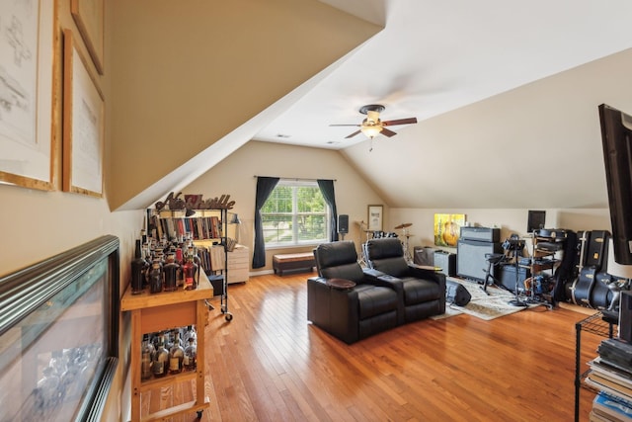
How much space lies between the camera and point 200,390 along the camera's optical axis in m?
1.94

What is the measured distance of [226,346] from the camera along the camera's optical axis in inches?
118

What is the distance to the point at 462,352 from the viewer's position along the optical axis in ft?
9.39

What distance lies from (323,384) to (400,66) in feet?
10.2

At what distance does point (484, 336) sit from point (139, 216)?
13.3ft

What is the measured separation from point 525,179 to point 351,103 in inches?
126

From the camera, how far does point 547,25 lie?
216 cm

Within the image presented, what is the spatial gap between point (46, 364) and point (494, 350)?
354cm

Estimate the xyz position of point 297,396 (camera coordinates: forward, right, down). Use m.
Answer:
(2.21, -0.15, 1.48)

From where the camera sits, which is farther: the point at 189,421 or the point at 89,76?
the point at 189,421

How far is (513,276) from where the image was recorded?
15.8ft

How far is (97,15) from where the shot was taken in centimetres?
115

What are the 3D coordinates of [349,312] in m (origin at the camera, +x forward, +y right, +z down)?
(2.97, 0.36, 1.10)

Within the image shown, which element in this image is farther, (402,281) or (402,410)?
(402,281)

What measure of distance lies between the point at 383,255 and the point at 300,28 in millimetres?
3086

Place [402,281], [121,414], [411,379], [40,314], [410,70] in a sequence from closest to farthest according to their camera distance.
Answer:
[40,314], [121,414], [411,379], [410,70], [402,281]

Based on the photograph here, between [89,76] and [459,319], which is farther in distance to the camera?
[459,319]

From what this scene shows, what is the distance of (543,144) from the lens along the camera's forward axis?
384 cm

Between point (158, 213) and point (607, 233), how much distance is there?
6257 millimetres

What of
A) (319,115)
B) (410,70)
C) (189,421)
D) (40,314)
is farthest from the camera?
(319,115)

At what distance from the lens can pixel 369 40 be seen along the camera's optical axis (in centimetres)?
228

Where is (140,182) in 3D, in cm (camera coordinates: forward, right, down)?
(151, -96, -16)

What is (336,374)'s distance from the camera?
250 centimetres
